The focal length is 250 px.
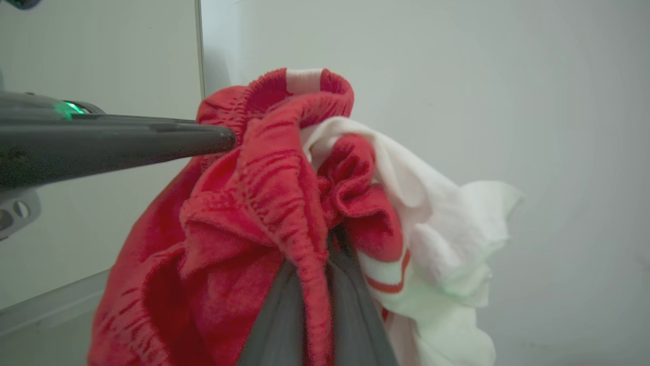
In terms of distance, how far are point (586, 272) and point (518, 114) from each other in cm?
28.5

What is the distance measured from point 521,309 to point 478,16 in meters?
0.538

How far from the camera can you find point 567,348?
1.402 ft

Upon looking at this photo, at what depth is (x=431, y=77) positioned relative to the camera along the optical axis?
18.40 inches

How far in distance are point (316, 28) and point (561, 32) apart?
0.495 meters

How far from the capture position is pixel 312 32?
62.4cm

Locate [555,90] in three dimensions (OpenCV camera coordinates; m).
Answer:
(0.350, -0.167, 0.353)

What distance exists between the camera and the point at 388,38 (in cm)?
50.1

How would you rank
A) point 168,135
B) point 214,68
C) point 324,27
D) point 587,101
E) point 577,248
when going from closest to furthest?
point 168,135
point 587,101
point 577,248
point 324,27
point 214,68

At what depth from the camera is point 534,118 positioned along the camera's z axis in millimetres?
380

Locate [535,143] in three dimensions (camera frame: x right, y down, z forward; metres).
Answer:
(0.345, -0.096, 0.388)

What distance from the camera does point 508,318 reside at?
0.490 meters

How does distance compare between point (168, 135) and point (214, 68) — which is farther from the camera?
point (214, 68)

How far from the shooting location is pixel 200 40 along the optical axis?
0.706 metres

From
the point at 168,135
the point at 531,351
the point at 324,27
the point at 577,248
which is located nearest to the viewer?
the point at 168,135

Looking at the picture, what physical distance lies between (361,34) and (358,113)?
0.165 m

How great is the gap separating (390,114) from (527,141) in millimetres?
257

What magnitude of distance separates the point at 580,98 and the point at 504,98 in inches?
3.87

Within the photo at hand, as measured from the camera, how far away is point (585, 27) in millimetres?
311

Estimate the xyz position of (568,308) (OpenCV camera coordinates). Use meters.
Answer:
(0.435, 0.188, 0.413)

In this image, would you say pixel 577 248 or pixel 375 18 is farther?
pixel 375 18

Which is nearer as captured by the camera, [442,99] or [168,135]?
[168,135]

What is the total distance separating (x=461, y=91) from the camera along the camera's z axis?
44.1cm
